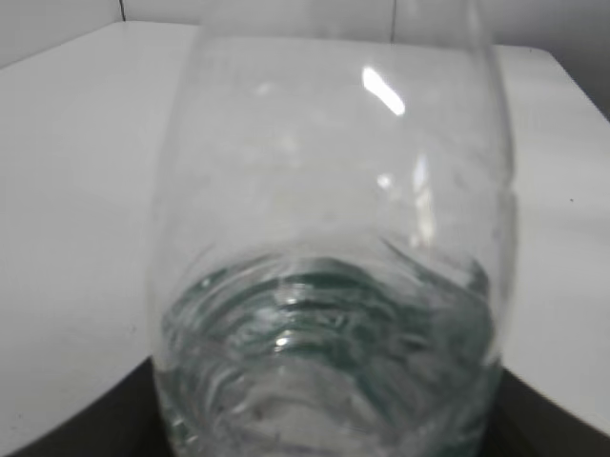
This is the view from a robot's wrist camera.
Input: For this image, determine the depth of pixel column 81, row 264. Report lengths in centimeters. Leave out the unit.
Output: 25.0
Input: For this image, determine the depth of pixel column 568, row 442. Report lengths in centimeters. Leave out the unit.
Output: 6.8
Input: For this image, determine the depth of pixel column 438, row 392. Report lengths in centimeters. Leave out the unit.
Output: 10.4
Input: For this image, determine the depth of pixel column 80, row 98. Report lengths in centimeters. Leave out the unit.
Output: 44.5
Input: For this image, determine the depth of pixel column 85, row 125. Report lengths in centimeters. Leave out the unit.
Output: 39.6
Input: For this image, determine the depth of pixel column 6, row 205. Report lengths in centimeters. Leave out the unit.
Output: 29.6
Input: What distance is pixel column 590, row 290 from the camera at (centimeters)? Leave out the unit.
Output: 23.8
